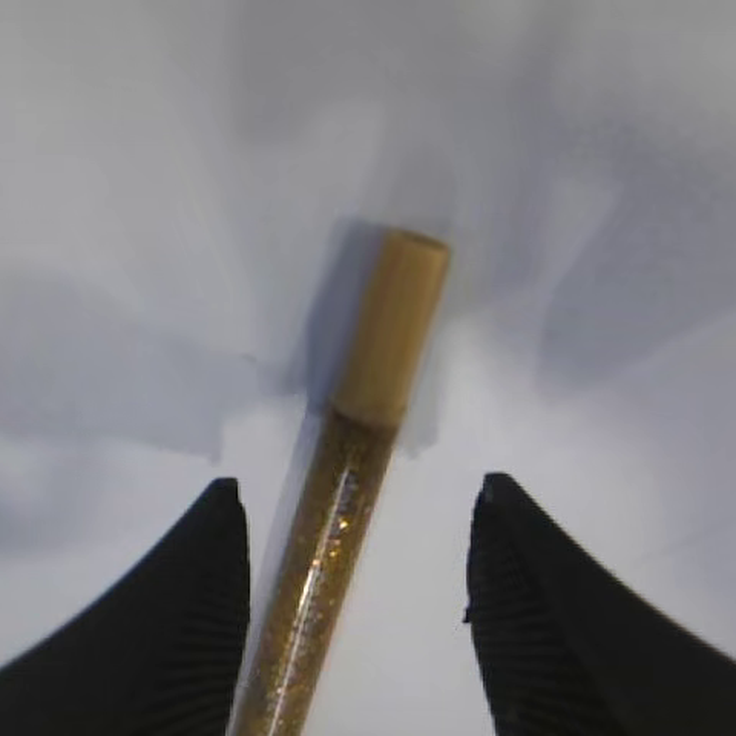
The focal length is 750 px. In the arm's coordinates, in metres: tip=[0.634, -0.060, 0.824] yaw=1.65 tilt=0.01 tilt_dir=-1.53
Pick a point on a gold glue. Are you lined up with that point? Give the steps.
Gold glue: at (345, 523)
Where the gripper would land: (353, 443)
Gap right in the picture ~ -0.001 m
Gap up in the picture ~ -0.017 m
Picture right, in the arm's axes = (cos(yaw), sin(yaw)) = (cos(1.65), sin(1.65)) = (-0.079, 0.997)
Picture up, in the arm's axes = (-sin(yaw), cos(yaw)) = (-0.997, -0.079)
Move = gap right * picture right + gap up * picture up = -0.001 * (-0.079, 0.997) + (-0.017) * (-0.997, -0.079) = (0.017, 0.000) m
New position = tip + move = (0.634, -0.060) + (0.017, 0.000) = (0.651, -0.060) m
Distance to move = sqrt(0.017**2 + 0.000**2) = 0.017 m
Lined up (within 0.02 m)? 0.017 < 0.02, so yes
